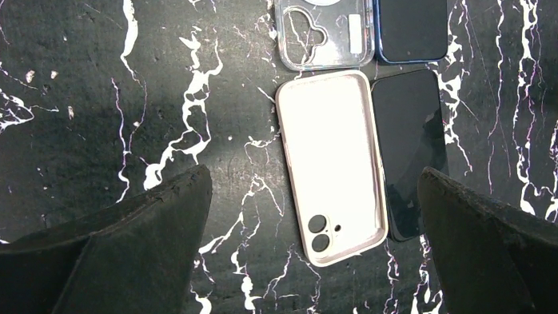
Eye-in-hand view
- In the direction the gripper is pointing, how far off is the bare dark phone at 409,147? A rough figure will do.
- around 4 inches
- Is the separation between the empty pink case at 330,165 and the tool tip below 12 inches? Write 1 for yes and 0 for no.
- 1
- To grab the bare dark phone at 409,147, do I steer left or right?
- right
